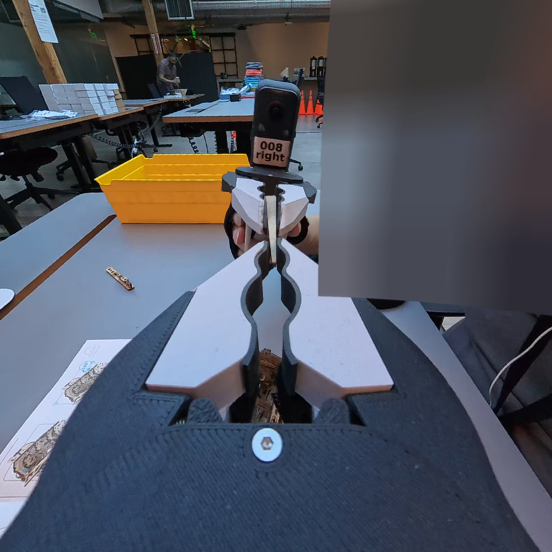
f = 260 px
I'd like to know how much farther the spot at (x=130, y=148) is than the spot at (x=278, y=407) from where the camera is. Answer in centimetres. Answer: 328.7 cm
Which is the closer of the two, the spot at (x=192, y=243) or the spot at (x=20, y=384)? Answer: the spot at (x=20, y=384)
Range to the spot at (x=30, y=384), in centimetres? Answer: 27.7 cm
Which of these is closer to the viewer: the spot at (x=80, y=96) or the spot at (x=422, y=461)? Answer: the spot at (x=422, y=461)
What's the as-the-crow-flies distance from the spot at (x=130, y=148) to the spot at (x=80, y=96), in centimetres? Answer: 105.9 cm
